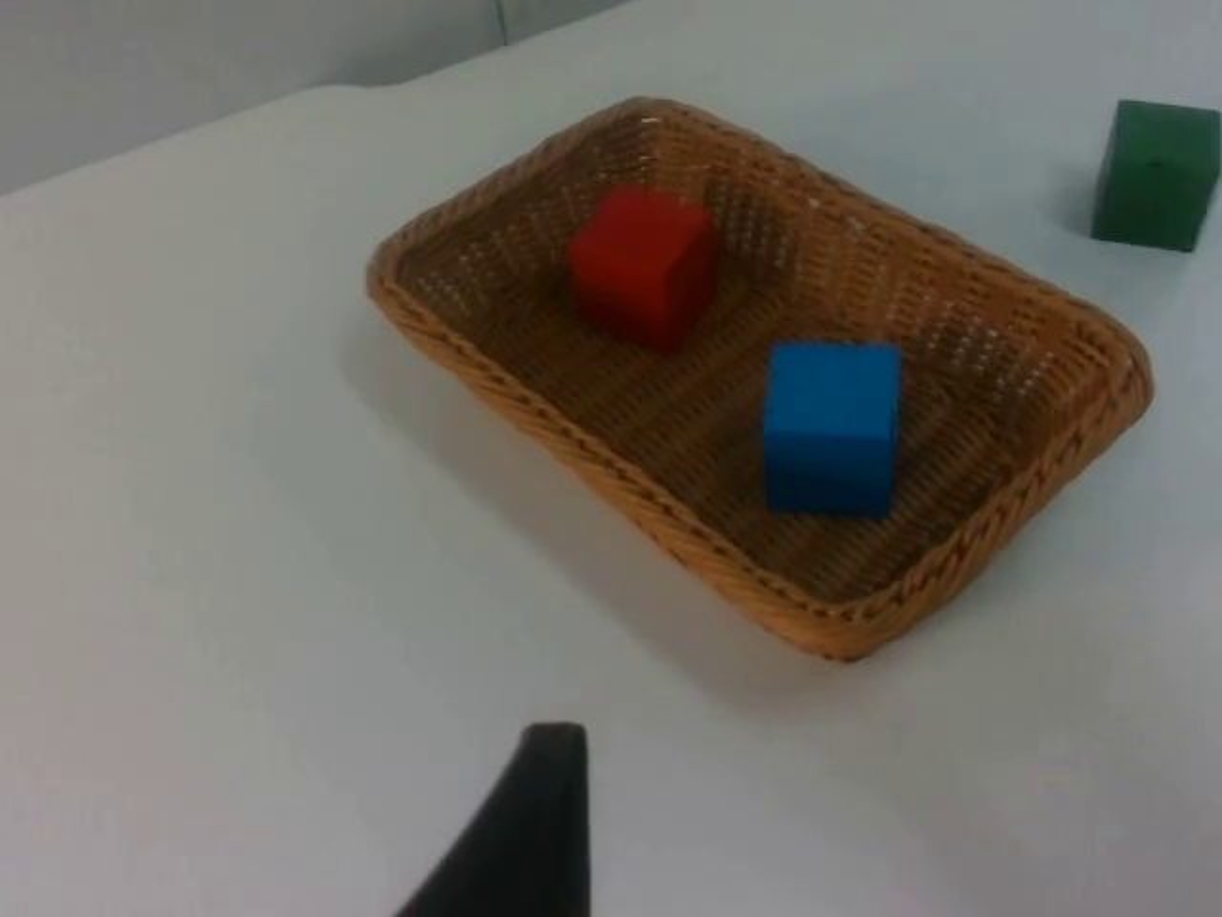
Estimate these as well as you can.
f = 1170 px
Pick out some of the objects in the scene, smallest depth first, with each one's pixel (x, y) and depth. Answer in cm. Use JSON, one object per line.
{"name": "blue cube", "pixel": [831, 409], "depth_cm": 45.0}
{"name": "brown wicker basket", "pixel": [1016, 383], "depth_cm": 50.0}
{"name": "red cube", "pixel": [644, 268], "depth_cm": 51.5}
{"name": "green cube", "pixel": [1159, 174], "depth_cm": 55.5}

